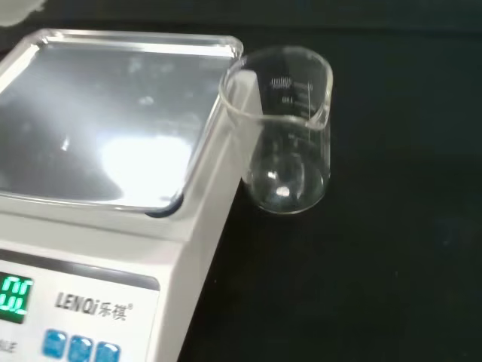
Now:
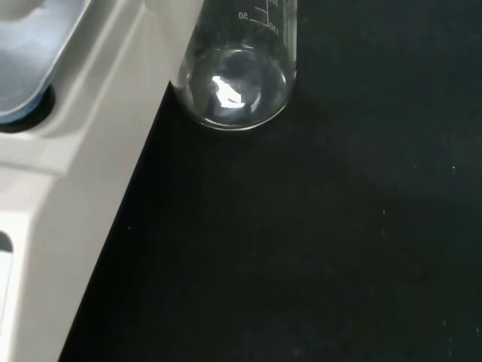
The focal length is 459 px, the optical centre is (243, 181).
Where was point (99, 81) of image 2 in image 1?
[205, 184]
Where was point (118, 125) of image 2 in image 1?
[213, 211]
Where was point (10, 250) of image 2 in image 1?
[158, 289]
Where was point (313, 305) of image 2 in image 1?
[346, 338]
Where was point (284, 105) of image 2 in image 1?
[321, 196]
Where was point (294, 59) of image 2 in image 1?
[328, 166]
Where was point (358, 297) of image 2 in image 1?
[377, 332]
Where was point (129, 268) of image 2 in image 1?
[215, 310]
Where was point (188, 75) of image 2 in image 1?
[252, 175]
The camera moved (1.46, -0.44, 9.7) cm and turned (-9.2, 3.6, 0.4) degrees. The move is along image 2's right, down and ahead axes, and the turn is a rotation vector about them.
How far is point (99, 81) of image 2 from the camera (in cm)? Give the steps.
Match in image 1: (205, 184)
Lens distortion: small
Without the rotation = (205, 184) rotated by (9.2, -3.6, -0.4) degrees = (175, 110)
Parallax in x = 175 − 99 = 76 px
Pixels from centre = 175 − 243 = -68 px
Depth = (focal length × move right − pixels from centre × move ahead) / parallax = (459 × 1.46 − (-68) × 9.7) / 76 = (670.14 − (-659.6)) / 76 = 1329.74 / 76 = 17.5 cm
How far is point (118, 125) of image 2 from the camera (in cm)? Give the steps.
Match in image 1: (213, 211)
Lens distortion: small
Without the rotation = (213, 211) rotated by (9.2, -3.6, -0.4) degrees = (184, 137)
Parallax in x = 184 − 118 = 66 px
Pixels from centre = 184 − 243 = -59 px
Depth = (focal length × move right − pixels from centre × move ahead) / parallax = (459 × 1.46 − (-59) × 9.7) / 66 = (670.14 − (-572.3)) / 66 = 1242.44 / 66 = 18.8 cm
